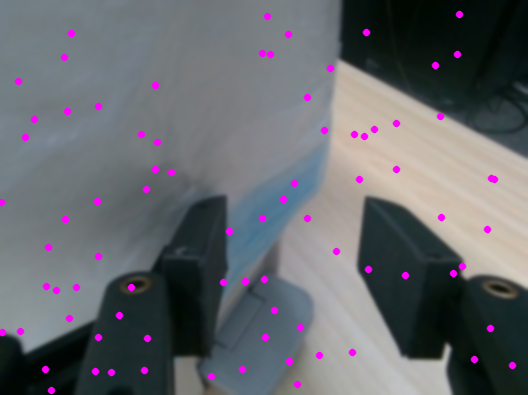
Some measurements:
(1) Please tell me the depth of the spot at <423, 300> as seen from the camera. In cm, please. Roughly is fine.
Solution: 7
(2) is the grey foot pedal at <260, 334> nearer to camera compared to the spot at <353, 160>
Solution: yep
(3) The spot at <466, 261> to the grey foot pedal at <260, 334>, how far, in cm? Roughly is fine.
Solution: 15
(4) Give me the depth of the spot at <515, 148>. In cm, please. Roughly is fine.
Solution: 137
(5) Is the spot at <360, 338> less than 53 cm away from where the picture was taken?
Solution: yep
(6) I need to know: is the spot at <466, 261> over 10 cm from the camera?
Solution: yep
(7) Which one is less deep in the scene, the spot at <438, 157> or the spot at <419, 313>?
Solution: spot at <419, 313>
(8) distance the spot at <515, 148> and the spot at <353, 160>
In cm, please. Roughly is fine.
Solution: 137
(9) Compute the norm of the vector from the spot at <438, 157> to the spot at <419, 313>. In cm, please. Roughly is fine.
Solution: 29
